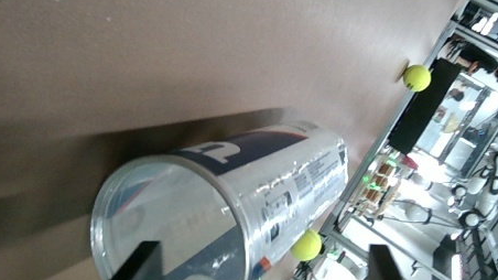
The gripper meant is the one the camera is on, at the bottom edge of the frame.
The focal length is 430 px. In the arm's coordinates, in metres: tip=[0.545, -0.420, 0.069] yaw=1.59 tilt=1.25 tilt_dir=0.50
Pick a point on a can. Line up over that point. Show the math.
Can: pixel (228, 237)
Where the gripper would land: (136, 178)
Offset right in the image ≈ 0.004 m
Offset up in the image ≈ -0.020 m
Image right, in the arm's axes = (cos(yaw), sin(yaw)) = (cos(1.59), sin(1.59)) = (-0.019, 1.000)
Image up, in the arm's axes = (-sin(yaw), cos(yaw)) = (-1.000, -0.019)
Move = offset right × image right + offset up × image up = 0.004 × (-0.019, 1.000) + (-0.020) × (-1.000, -0.019) = (0.020, 0.004) m
Target = tip + move = (0.545, -0.420) + (0.020, 0.004) = (0.565, -0.416) m
Length of the move = √(0.020² + 0.004²) = 0.02040 m
Lined up before moving (within 0.02 m)? 0.02040 ≥ 0.02, so no
